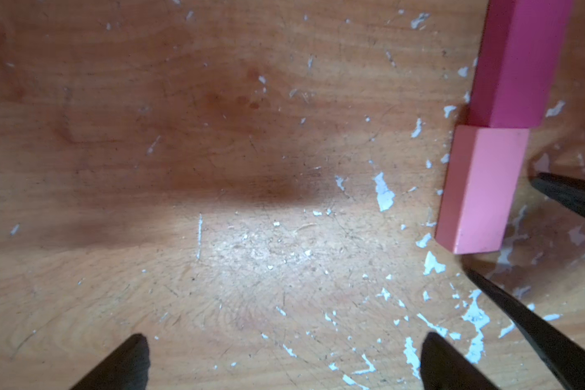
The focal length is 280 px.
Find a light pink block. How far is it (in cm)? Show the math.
Position in the image: (488, 151)
Opposite edges: (467, 253), (492, 128)
Apparent size = √((492 − 467)² + (253 − 128)²) = 127 px
True size ≈ 6.0 cm
Depth = focal length × true size ÷ apparent size = 280 × 6.0 ÷ 127 = 13.2 cm
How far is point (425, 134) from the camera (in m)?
0.136
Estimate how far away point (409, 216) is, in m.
0.147
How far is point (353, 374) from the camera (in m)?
0.173
